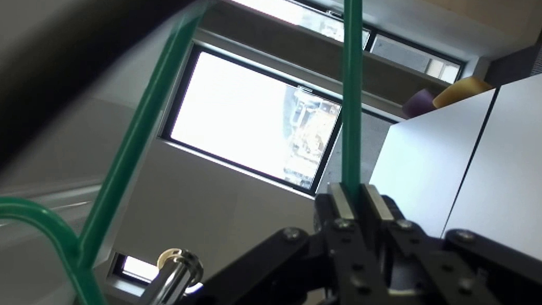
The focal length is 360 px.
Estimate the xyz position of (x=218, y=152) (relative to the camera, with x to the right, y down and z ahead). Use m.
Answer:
(-0.545, -0.001, 3.737)

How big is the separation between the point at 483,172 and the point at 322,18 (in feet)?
9.131

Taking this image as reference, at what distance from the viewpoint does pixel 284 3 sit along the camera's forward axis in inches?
149.73

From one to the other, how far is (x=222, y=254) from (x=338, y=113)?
183.8cm

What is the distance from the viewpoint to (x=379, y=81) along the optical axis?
3289mm

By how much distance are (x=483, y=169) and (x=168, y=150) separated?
2821 millimetres

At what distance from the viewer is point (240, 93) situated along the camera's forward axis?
146.74 inches

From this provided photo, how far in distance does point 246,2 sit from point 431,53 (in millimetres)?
2004

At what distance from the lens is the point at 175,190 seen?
3536 mm

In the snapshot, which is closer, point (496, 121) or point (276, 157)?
point (496, 121)

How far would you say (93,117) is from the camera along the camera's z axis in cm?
173.8

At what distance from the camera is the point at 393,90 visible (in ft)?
10.779

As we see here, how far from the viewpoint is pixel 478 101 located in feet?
5.682

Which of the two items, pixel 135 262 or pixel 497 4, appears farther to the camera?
pixel 135 262

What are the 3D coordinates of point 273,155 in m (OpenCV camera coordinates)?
(0.030, 0.037, 3.709)

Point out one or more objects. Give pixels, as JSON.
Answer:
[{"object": "green plastic hanger", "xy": [352, 96]}]

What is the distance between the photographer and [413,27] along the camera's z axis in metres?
3.385

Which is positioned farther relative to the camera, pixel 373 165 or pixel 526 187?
pixel 373 165
